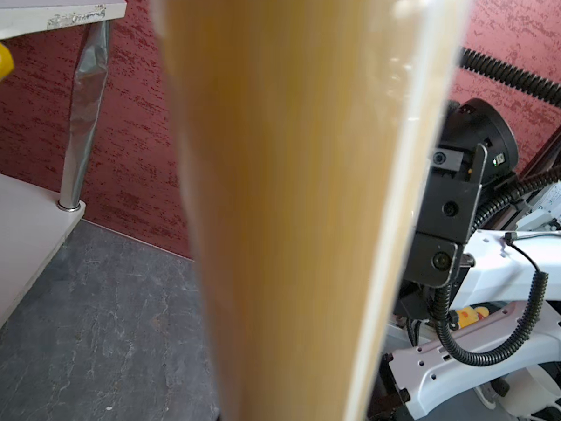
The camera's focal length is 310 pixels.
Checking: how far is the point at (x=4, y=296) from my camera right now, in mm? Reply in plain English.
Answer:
344 millimetres.
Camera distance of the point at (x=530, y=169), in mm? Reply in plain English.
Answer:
Somewhere near 593 millimetres.
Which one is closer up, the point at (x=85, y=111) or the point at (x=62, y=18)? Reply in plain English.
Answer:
It's the point at (x=62, y=18).
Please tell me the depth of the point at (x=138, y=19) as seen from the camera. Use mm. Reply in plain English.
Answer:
486 millimetres from the camera.
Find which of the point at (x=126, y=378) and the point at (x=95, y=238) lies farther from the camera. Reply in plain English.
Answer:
The point at (x=95, y=238) is further.
